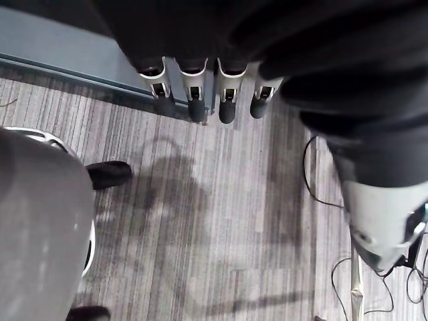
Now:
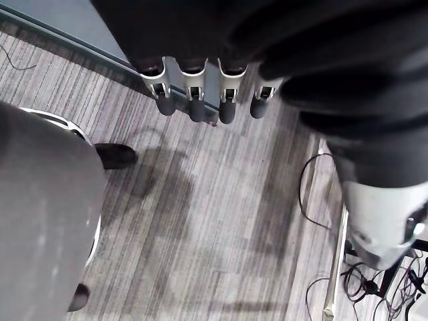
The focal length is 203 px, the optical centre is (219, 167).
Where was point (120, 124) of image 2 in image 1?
[110, 140]
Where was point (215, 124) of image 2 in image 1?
[205, 123]
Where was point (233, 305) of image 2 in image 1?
[257, 301]
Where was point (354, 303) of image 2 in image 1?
[384, 278]
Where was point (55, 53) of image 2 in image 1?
[33, 83]
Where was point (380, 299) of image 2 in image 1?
[410, 269]
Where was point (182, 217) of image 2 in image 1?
[189, 222]
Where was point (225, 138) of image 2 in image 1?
[218, 136]
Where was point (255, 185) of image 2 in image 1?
[257, 177]
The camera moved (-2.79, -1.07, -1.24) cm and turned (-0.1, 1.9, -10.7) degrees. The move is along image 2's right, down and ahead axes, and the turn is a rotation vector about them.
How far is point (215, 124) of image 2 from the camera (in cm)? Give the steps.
Same point in image 1: (205, 123)
Lens distortion: small
With the camera's turn undone = (205, 123) rotated by (0.1, -1.9, 10.7) degrees = (207, 120)
Shift in x = 207 - 215 = -8 px, too small to triangulate
Depth ≈ 72.7 cm
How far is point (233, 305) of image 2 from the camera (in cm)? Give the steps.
Same point in image 1: (257, 301)
Lens distortion: small
With the camera's turn undone = (257, 301) rotated by (0.1, -1.9, 10.7) degrees = (225, 304)
Shift in x = 225 - 233 = -8 px, too small to triangulate
Depth ≈ 73.4 cm
